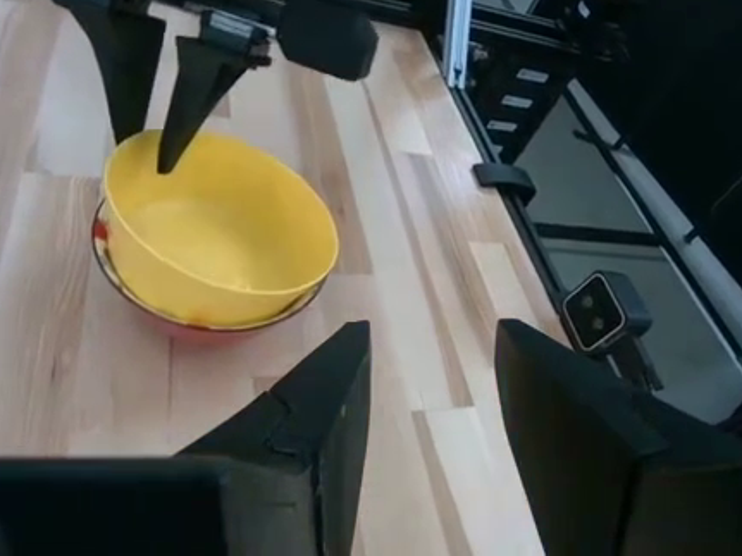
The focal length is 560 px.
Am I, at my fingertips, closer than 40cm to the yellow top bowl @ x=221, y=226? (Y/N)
Y.

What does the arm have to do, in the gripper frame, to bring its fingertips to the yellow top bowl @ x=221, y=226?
Left 10.9cm, down 4.2cm and forward 21.6cm.

